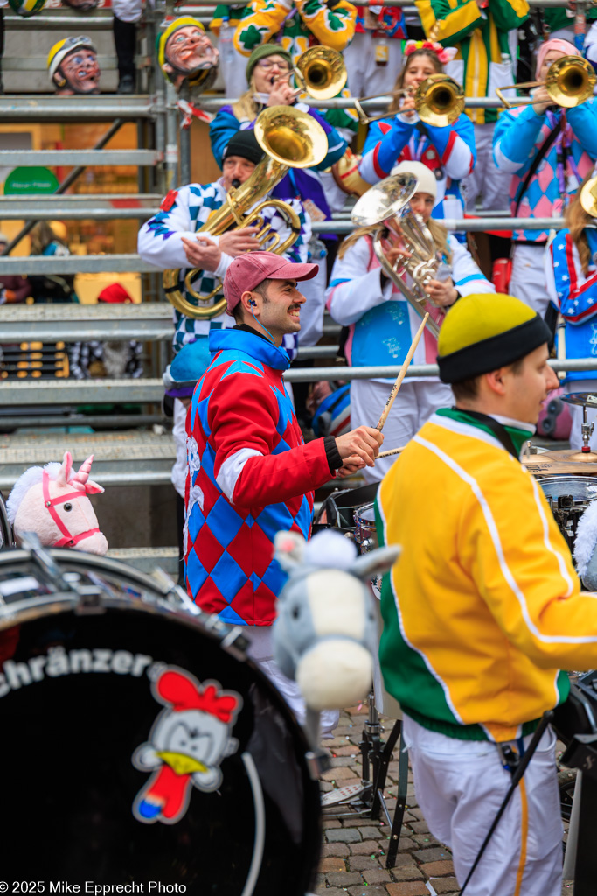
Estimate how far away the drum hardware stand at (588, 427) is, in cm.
765.2
